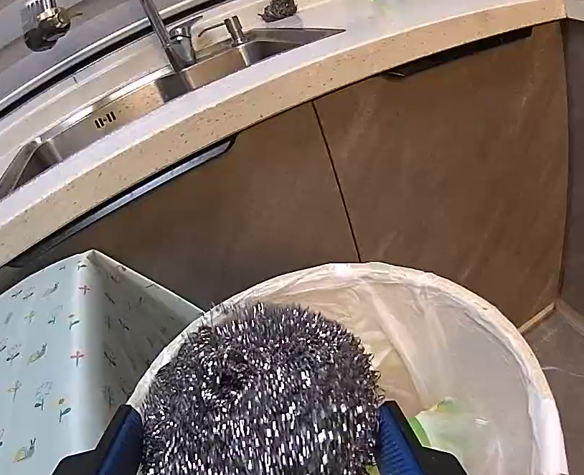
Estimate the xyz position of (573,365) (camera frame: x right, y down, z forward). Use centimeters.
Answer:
(67.9, 27.4, 87.5)

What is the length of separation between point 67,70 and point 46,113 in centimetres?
11.6

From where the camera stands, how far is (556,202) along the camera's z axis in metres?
0.79

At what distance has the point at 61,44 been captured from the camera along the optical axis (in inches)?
33.84

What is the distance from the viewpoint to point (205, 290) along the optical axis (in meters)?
0.57

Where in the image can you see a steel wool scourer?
[261,423]

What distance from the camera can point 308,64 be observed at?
1.569ft

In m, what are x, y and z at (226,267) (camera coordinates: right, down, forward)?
(-0.084, 0.039, 0.567)

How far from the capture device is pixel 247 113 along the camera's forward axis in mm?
474

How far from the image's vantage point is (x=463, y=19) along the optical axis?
523mm

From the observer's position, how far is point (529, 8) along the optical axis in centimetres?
55.4

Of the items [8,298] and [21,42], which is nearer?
[8,298]

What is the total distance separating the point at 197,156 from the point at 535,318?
2.932 ft

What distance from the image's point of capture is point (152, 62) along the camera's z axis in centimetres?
91.8

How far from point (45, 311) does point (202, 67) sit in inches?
25.63

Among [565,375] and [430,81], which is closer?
[430,81]

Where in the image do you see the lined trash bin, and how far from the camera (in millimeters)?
(537,394), 190 millimeters

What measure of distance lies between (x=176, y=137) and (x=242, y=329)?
377mm

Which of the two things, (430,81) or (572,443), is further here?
(572,443)
